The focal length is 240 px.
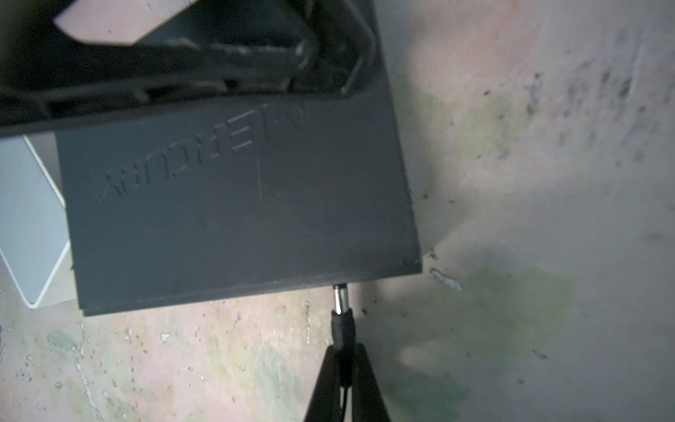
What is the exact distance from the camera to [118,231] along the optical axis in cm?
10.0

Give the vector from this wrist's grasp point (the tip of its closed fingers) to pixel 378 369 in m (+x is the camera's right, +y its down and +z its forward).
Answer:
(0.015, 0.005, 0.001)

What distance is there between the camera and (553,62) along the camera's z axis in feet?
0.25

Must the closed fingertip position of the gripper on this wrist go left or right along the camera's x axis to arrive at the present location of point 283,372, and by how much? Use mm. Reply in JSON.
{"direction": "left", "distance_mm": 27}

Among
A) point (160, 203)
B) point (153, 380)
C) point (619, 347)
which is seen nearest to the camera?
point (619, 347)

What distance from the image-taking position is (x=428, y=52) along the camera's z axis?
0.282 ft

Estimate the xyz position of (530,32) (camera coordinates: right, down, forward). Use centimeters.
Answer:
(6.0, -5.7, 7.7)

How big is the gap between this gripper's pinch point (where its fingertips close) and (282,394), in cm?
4.0

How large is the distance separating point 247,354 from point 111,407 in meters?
0.12

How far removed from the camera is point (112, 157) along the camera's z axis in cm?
10.0

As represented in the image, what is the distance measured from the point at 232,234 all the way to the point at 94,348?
161 mm

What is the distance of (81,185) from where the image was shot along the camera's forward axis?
0.343 ft

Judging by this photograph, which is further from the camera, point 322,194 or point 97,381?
point 97,381

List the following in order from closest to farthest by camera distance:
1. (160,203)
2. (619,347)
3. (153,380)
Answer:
1. (619,347)
2. (160,203)
3. (153,380)

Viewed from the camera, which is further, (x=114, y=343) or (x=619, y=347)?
(x=114, y=343)

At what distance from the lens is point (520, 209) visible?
0.259 ft

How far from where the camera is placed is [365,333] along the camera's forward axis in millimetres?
96

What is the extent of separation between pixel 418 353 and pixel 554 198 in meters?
0.07

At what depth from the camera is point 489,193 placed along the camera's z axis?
3.21 inches

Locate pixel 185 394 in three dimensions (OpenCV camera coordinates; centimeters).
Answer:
(-8.8, 9.0, 13.1)

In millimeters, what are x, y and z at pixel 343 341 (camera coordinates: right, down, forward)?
(0, 41, 86)

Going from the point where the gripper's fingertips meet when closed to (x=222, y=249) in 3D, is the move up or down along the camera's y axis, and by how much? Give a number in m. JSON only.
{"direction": "up", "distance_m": 0.040}

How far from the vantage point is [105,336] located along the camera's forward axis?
152 millimetres

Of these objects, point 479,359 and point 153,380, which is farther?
point 153,380

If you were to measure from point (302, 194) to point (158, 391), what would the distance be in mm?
150

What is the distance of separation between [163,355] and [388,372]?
0.13 m

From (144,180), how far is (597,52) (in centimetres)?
16.2
